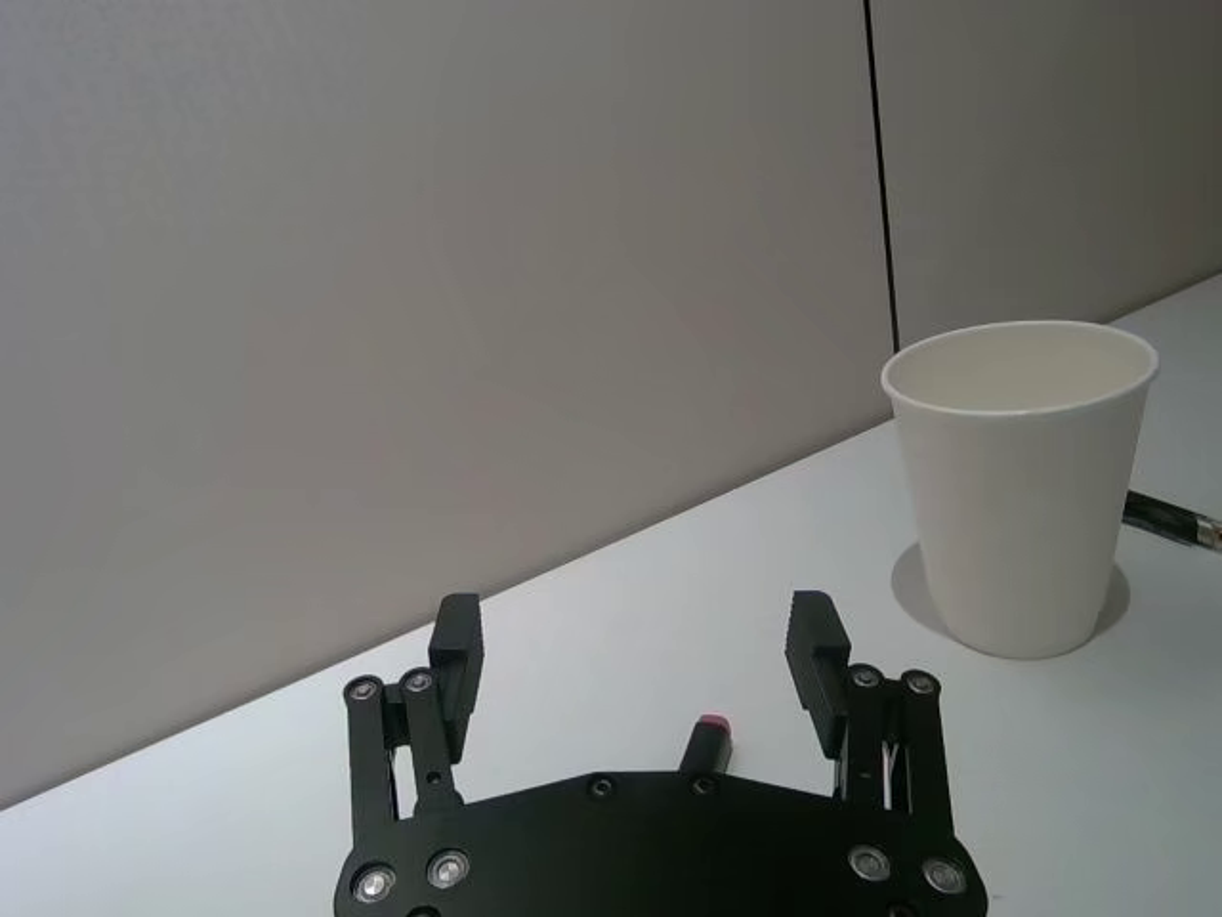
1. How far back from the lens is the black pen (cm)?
33.0
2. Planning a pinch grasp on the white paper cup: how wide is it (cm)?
7.4
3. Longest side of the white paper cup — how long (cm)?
12.9
